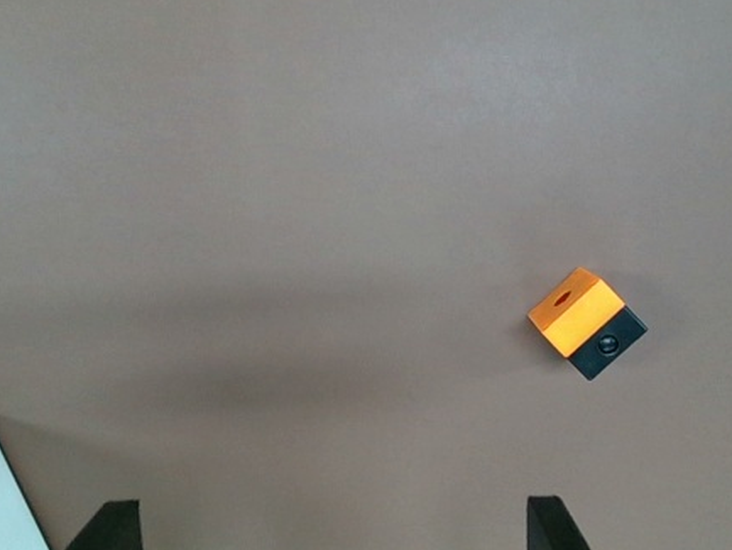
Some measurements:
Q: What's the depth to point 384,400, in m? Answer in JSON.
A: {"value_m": 0.681}
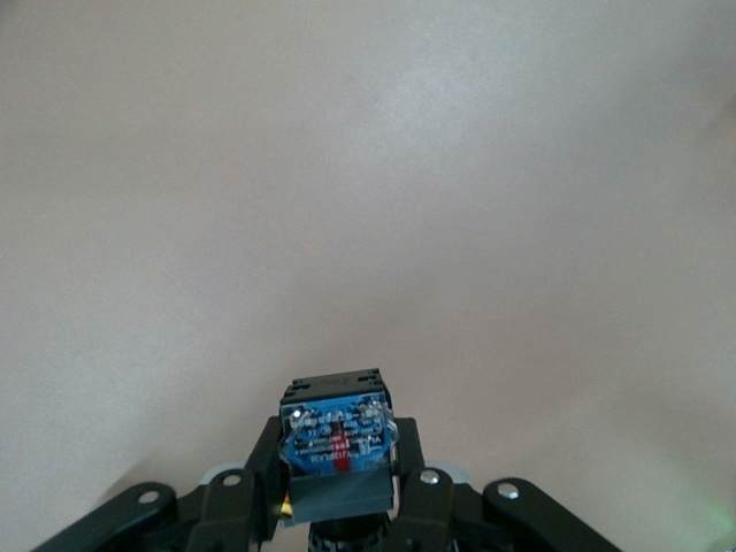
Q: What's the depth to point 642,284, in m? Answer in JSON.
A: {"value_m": 0.479}
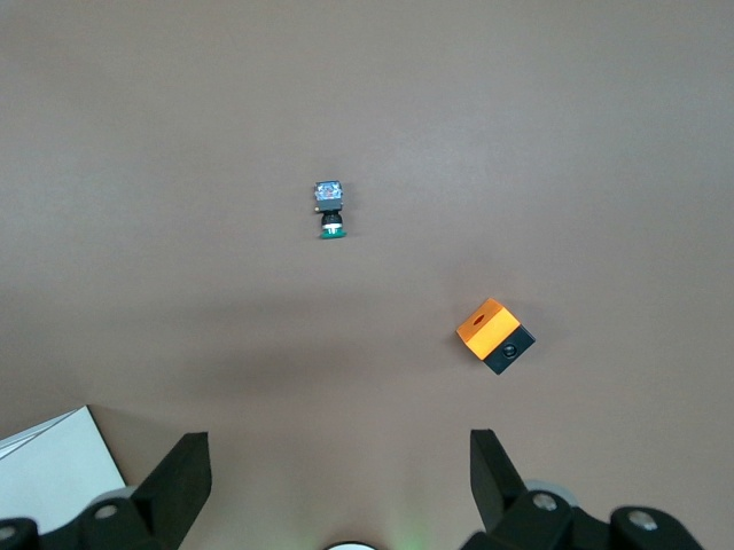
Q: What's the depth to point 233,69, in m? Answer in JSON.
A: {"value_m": 0.619}
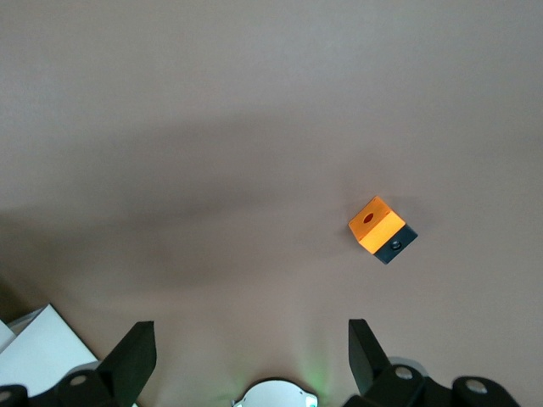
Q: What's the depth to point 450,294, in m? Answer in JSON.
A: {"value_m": 0.642}
